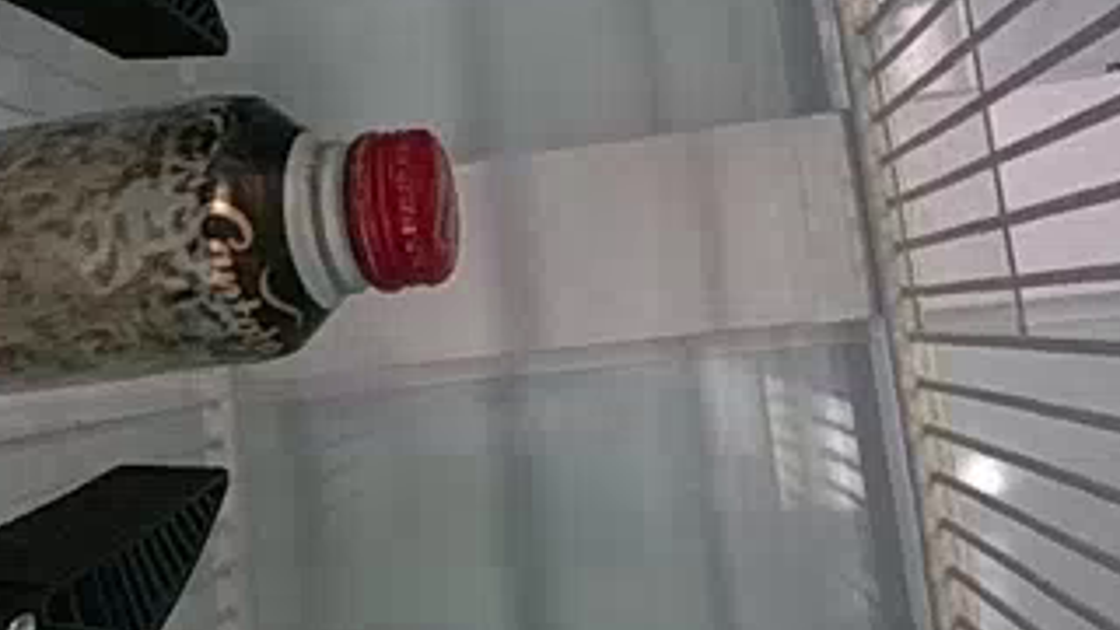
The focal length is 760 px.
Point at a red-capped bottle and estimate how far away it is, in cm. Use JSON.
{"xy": [99, 243], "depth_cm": 15.9}
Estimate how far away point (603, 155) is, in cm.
31.5
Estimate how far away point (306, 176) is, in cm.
16.6
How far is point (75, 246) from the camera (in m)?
0.160
